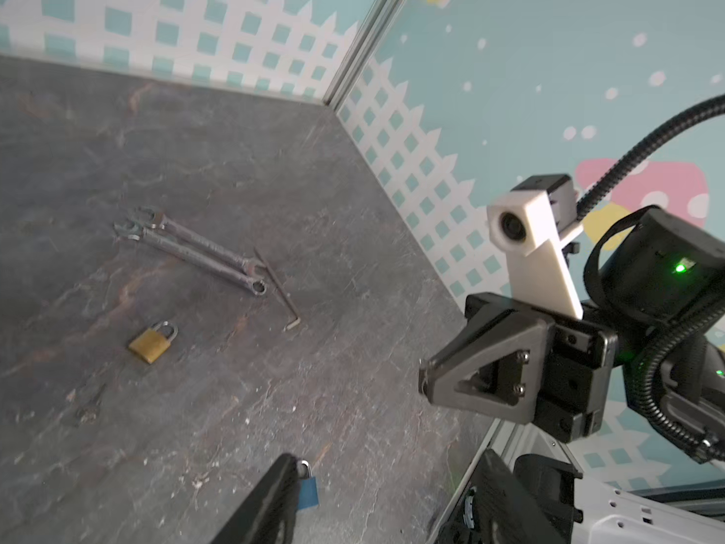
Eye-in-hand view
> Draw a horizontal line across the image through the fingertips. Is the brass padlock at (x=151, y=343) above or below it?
above
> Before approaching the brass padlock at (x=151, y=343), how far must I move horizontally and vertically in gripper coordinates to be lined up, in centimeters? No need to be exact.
left 22; down 10
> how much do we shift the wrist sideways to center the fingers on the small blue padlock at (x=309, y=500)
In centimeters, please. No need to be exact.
left 8
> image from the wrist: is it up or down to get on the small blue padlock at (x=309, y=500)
down
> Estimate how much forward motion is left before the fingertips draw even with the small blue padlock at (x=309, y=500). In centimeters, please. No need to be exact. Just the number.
15
